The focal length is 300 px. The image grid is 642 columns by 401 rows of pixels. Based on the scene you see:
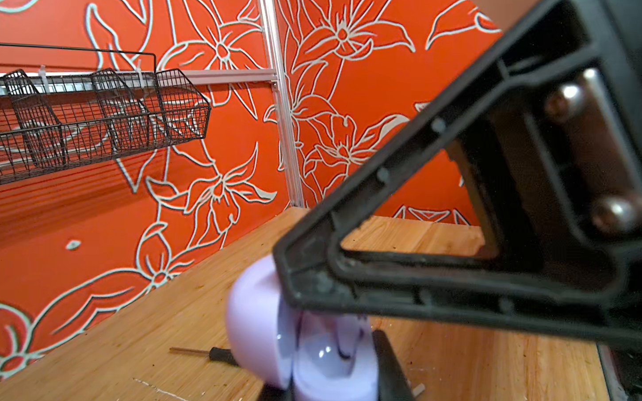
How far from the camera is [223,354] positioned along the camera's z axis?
0.428 metres

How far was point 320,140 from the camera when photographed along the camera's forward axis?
91.4 centimetres

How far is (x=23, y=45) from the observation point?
1.450 ft

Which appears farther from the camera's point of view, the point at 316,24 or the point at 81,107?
the point at 316,24

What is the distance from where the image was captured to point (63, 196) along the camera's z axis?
0.533 meters

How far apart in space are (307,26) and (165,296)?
0.718 m

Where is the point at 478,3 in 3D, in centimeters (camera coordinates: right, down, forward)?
(5.4, -6.4, 9.5)

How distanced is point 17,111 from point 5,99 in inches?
1.13

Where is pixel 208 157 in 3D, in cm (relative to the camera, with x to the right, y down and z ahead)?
(-28.2, -10.6, 75.4)

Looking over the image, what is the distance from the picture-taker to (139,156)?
24.56 inches

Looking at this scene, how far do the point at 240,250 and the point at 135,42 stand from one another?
0.469 m

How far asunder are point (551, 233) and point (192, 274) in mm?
700

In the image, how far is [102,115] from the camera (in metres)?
0.551

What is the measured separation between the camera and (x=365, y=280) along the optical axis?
6.6cm

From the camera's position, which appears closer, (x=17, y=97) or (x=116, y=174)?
(x=17, y=97)

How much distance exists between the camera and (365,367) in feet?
0.234

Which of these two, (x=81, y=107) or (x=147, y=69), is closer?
(x=81, y=107)

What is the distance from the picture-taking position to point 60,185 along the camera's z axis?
529 mm

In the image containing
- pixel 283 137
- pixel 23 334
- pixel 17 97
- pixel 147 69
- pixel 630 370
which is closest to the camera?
pixel 630 370

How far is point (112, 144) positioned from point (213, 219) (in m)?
0.290

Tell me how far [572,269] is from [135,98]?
0.700 meters

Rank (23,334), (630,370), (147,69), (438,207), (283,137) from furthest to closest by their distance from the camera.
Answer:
(283,137), (438,207), (147,69), (23,334), (630,370)

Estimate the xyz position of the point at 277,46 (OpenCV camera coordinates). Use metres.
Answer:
(-0.132, -0.440, 0.874)
